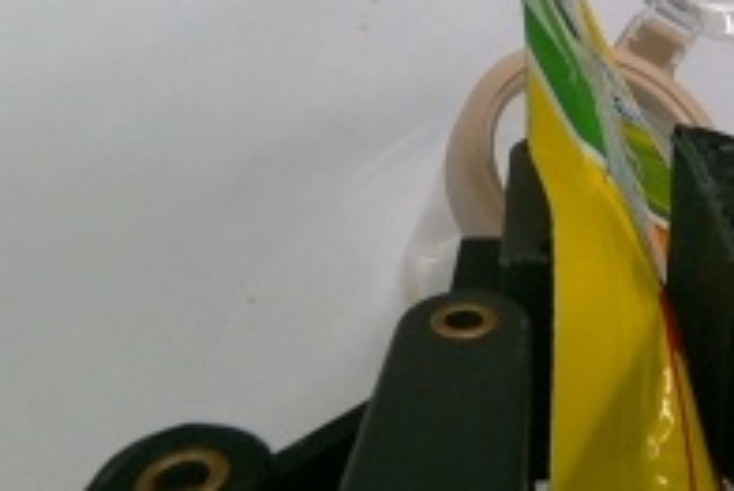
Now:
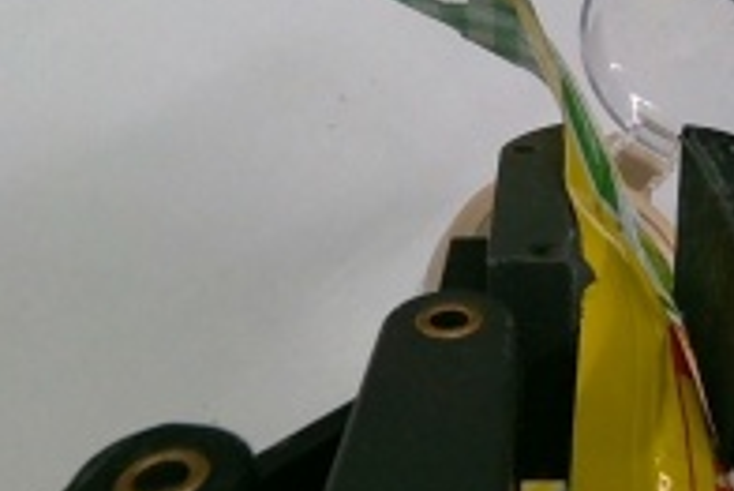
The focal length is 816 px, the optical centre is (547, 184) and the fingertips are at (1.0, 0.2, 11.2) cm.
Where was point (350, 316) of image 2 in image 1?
[377, 215]
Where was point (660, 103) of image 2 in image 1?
out of view
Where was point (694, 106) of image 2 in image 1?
out of view
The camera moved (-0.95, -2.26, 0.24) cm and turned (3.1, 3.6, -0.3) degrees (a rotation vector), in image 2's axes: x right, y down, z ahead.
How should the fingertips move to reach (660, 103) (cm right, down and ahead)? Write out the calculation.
Same point in image 1: out of view, so can't triangulate
Depth by eye ≈ 23.1 cm
Right of the camera = (x - centre x) * depth / focal length = (660 - 547) * 23.1 / 816 = 3.2 cm
Down from the camera = (y - centre y) * depth / focal length = (103 - 184) * 23.1 / 816 = -2.3 cm
From the fingertips = (right, down, depth) - fingertips = (3.2, -2.3, 23.1) - (1.0, 0.2, 11.2) = (2.2, -2.5, 11.9) cm
Between the fingers? no
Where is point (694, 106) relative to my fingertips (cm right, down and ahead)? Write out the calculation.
Same point in image 1: out of view, so can't triangulate
Depth by eye ≈ 23.1 cm
Right of the camera = (x - centre x) * depth / focal length = (694 - 547) * 23.1 / 816 = 4.2 cm
Down from the camera = (y - centre y) * depth / focal length = (106 - 184) * 23.1 / 816 = -2.2 cm
From the fingertips = (right, down, depth) - fingertips = (4.2, -2.2, 23.1) - (1.0, 0.2, 11.2) = (3.2, -2.4, 11.9) cm
Between the fingers? no
